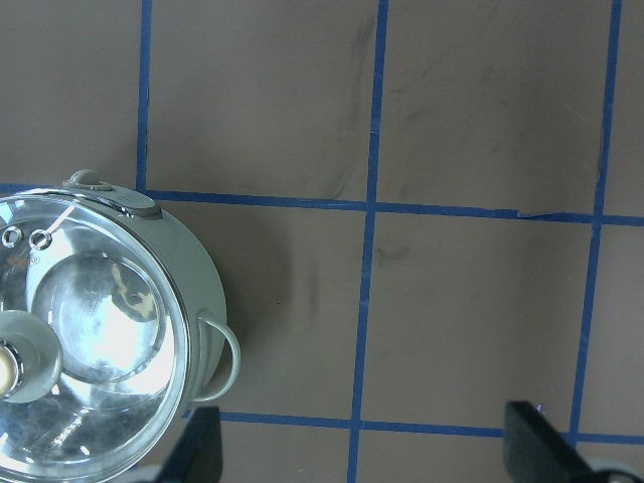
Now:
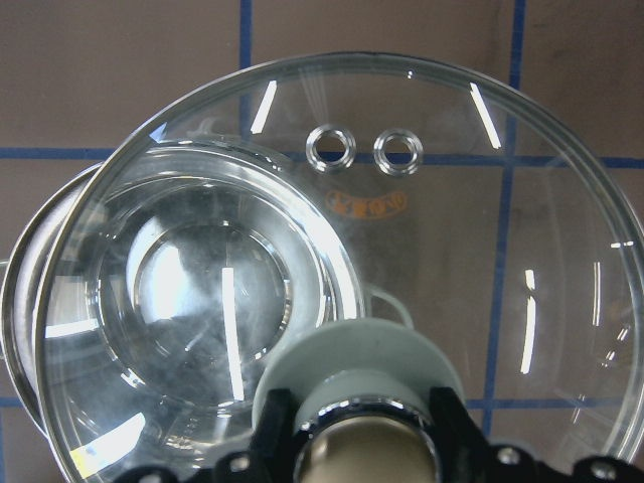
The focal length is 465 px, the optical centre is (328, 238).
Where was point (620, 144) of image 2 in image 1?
[472, 196]
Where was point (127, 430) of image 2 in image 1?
out of view
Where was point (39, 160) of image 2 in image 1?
out of view
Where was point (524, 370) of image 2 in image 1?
hidden
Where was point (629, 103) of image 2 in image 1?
[479, 160]
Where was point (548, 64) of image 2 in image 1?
[405, 125]
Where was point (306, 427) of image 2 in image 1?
out of view
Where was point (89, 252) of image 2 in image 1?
out of view
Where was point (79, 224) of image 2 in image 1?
out of view
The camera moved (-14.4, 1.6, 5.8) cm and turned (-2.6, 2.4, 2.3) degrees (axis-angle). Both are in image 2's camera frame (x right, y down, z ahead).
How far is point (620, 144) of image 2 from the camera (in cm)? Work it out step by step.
Match in image 1: (472, 196)
Lens distortion: small
With the camera's turn undone = (472, 196) rotated by (2.6, -2.4, -2.3) degrees = (449, 170)
Disparity in x = 449 - 620 = -171 px
Pixels from centre = 449 - 328 = 121 px
Depth = (focal length * move right - pixels from centre * move ahead) / disparity = (465 * (-14.4) - 121 * 5.8) / (-171) = (-6696 - 701.8) / (-171) = -7397.8 / (-171) = 43.3 cm
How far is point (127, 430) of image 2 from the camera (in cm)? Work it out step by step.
Match in image 1: out of view, so can't triangulate
Estimated depth ~ 20.2 cm
